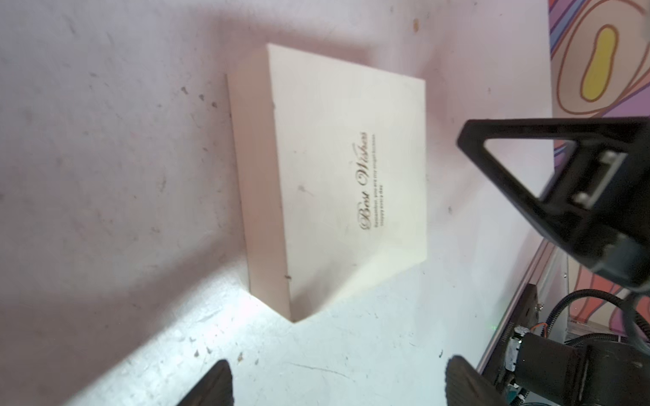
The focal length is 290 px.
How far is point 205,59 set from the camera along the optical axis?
115 millimetres

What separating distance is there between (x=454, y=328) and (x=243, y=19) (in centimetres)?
27.9

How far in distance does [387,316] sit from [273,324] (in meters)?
0.092

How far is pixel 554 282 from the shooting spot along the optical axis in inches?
19.29

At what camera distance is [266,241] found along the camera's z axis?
0.115m

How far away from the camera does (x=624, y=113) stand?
0.404 meters

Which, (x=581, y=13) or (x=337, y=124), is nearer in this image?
(x=337, y=124)

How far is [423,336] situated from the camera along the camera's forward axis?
0.230 m

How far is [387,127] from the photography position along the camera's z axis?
134 millimetres

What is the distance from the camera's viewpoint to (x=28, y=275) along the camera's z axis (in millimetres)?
88

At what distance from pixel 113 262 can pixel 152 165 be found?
0.111 ft

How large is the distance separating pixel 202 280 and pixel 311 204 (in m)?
0.055

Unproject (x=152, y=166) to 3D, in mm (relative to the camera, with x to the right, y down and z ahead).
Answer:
(-61, -12, 106)

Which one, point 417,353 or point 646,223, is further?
point 417,353

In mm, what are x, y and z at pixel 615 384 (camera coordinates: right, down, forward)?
(280, 164, 259)

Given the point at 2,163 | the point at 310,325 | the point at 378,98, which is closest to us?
the point at 2,163

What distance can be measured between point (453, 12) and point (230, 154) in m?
0.211

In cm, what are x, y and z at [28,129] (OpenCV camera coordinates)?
(-8.5, -1.9, 8.7)

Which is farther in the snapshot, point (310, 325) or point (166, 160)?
point (310, 325)

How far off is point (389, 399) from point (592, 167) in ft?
0.623

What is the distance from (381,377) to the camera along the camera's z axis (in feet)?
0.653

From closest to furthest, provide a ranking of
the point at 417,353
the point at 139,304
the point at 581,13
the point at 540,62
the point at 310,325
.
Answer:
1. the point at 139,304
2. the point at 310,325
3. the point at 417,353
4. the point at 540,62
5. the point at 581,13

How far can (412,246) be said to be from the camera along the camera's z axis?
15.1cm
